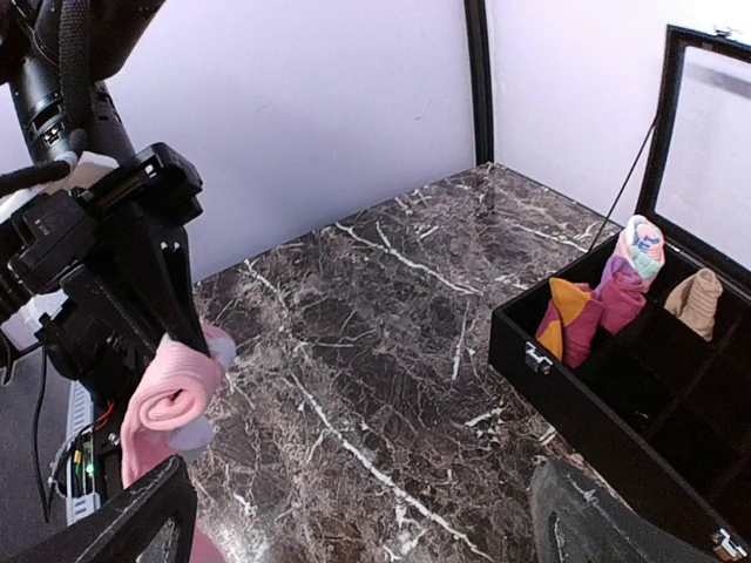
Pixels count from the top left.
Q: After flipping this image so top swaps with bottom, is the black case located at <650, 375> on the right or left?
A: Right.
Q: For a grab at the centre of this view, which way should the robot correct to get the pink fabric located at <176, 389>, left or right?
A: Left.
